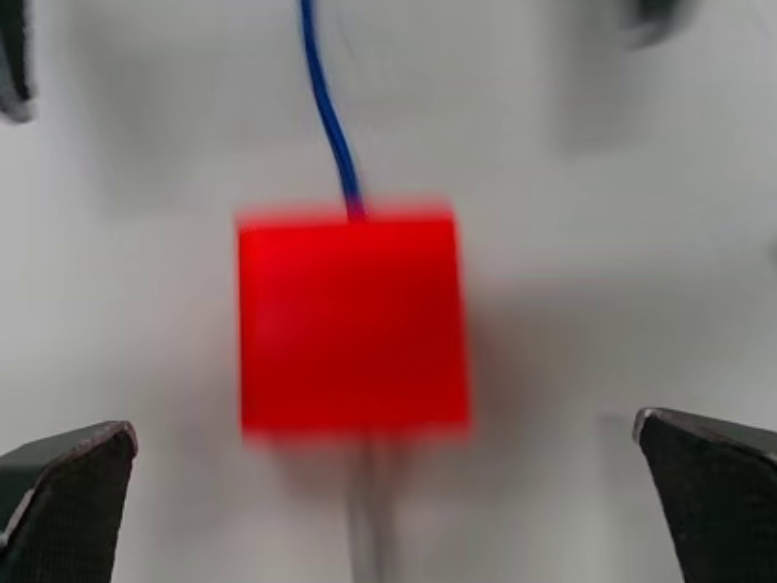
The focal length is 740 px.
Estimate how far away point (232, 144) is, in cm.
12.3
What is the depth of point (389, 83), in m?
0.123
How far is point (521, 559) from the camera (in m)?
0.115
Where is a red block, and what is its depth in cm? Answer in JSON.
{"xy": [351, 304], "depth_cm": 9.4}
